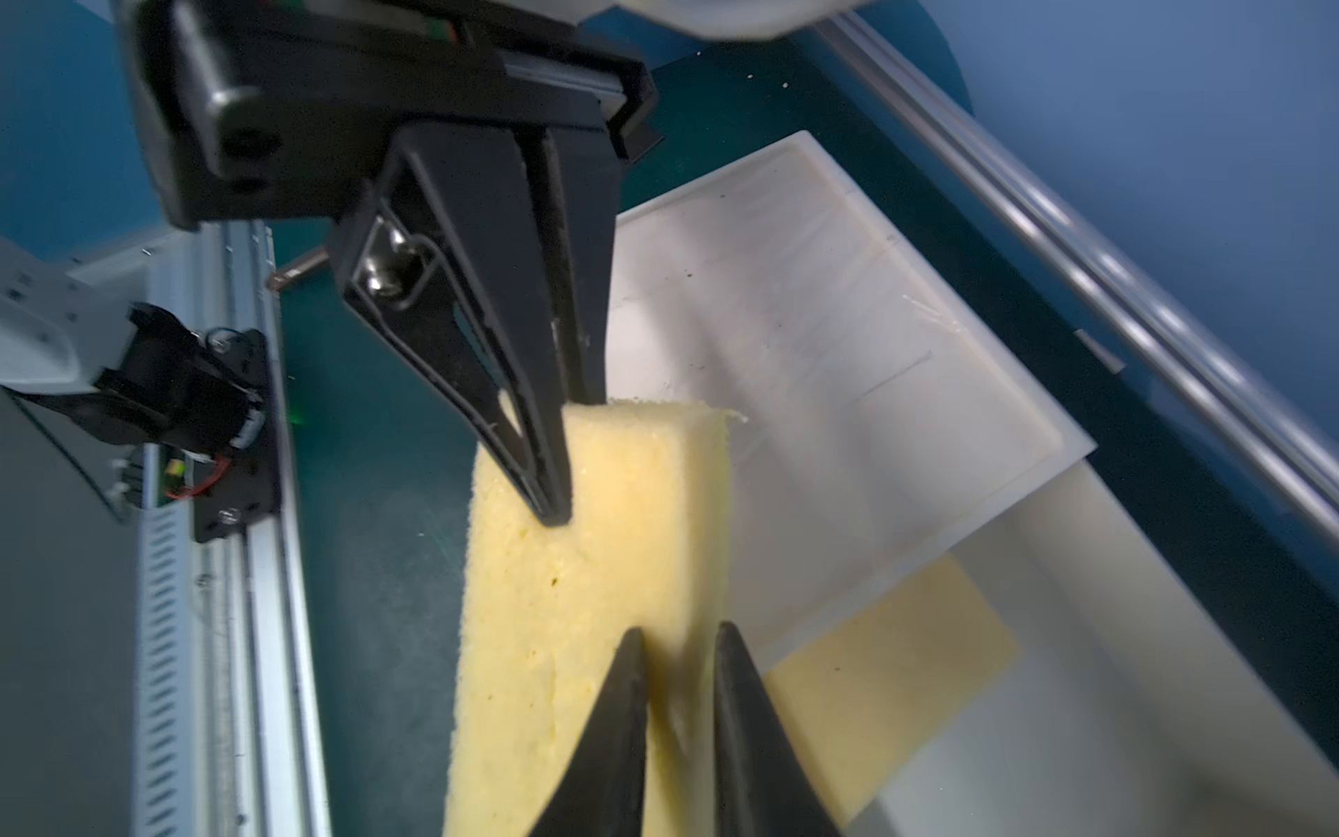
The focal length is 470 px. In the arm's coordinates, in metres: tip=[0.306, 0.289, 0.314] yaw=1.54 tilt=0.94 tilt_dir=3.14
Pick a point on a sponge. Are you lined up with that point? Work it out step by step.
Sponge: pixel (560, 588)
Going straight down, the gripper lands at: (673, 662)
Gap right in the picture ≈ -0.033 m
Gap up in the picture ≈ 0.016 m
Picture right, in the arm's axes = (cos(yaw), sin(yaw)) = (cos(1.54), sin(1.54)) = (0.031, 1.000)
Picture up, in the arm's axes = (-sin(yaw), cos(yaw)) = (-1.000, 0.031)
Move = gap right * picture right + gap up * picture up = -0.033 * (0.031, 1.000) + 0.016 * (-1.000, 0.031) = (-0.017, -0.033) m
Target = tip + move = (0.306, 0.289) + (-0.017, -0.033) = (0.289, 0.256) m
Distance to move = sqrt((-0.017)^2 + (-0.033)^2) = 0.037 m
Lined up (within 0.02 m)? 0.037 >= 0.02, so no
